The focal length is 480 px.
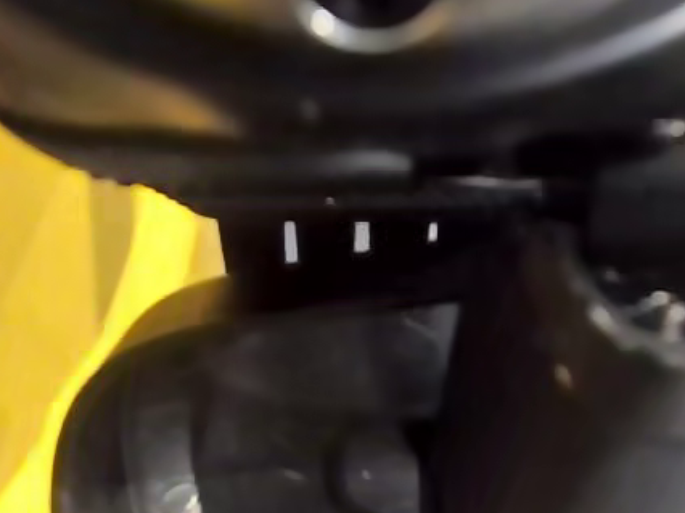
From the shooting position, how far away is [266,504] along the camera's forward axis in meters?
0.097

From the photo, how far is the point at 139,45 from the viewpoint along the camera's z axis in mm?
47

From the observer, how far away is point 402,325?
0.086 meters

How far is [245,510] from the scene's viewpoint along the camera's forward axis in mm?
97

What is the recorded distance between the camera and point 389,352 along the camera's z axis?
0.088 meters

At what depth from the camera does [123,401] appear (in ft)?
0.298

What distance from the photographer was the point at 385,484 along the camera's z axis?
3.70 inches

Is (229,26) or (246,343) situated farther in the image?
(246,343)

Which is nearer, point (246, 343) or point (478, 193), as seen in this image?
point (478, 193)

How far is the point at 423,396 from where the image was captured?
0.299 feet

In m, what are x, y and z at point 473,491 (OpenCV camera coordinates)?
(0.018, 0.032, 0.062)

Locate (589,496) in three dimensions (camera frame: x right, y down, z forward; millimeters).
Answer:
(27, 26, 49)

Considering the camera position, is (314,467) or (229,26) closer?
(229,26)

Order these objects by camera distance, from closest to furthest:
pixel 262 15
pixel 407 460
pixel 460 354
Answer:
pixel 262 15, pixel 460 354, pixel 407 460

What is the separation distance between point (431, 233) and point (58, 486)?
0.083 metres

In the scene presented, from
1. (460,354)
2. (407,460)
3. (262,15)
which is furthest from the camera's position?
(407,460)

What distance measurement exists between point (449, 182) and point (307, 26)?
0.022 metres

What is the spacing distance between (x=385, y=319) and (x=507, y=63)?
5.0cm

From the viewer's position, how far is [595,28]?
42 mm

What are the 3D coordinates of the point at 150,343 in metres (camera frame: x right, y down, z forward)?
(-0.035, 0.016, 0.087)

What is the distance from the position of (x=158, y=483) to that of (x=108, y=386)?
2.5 centimetres

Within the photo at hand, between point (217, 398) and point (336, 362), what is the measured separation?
2.5 centimetres

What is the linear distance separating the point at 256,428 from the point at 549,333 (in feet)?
0.214
